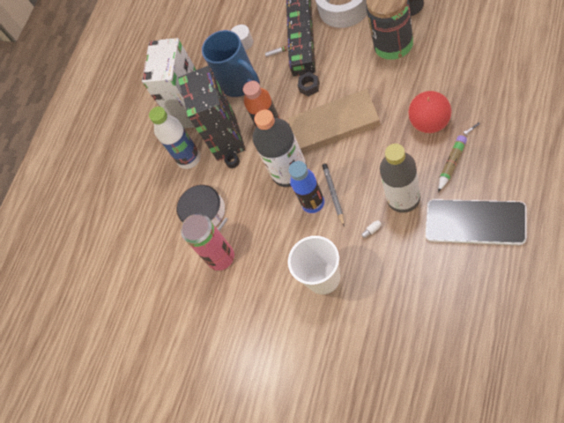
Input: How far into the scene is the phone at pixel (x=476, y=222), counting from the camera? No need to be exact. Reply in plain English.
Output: From where the picture was taken, the phone at pixel (x=476, y=222) is about 1161 millimeters away.
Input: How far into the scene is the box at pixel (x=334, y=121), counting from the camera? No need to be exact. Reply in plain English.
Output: From where the picture was taken, the box at pixel (x=334, y=121) is about 1297 millimeters away.
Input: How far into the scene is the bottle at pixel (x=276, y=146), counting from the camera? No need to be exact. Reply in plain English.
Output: From where the picture was taken, the bottle at pixel (x=276, y=146) is about 1168 millimeters away.
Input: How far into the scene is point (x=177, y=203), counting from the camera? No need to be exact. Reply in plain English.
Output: From where the picture was taken, point (x=177, y=203) is about 1289 millimeters away.
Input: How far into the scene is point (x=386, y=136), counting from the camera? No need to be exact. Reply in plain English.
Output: From where the picture was taken, point (x=386, y=136) is about 1281 millimeters away.
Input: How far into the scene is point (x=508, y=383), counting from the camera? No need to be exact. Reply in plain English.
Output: From where the picture was taken, point (x=508, y=383) is about 1049 millimeters away.
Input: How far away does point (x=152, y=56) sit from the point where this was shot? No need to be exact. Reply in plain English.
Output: Point (x=152, y=56) appears at a camera distance of 1283 millimeters.
